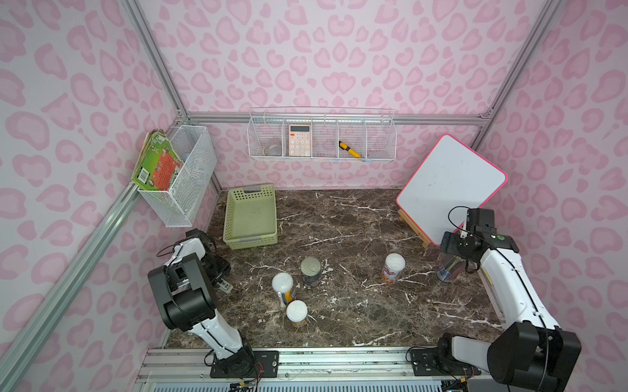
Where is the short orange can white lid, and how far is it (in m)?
(297, 310), 0.787 m
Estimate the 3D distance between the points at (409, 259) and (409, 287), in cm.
11.9
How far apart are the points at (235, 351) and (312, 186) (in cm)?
82.1
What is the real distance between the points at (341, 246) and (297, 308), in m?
0.325
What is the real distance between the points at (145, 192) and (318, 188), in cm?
73.4
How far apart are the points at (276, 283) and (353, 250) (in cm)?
36.4
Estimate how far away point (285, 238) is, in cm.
104.8
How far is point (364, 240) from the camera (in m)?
1.038
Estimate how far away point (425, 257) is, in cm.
98.8
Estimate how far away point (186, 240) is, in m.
0.677
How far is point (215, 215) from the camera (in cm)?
114.2
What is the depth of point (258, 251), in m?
1.013
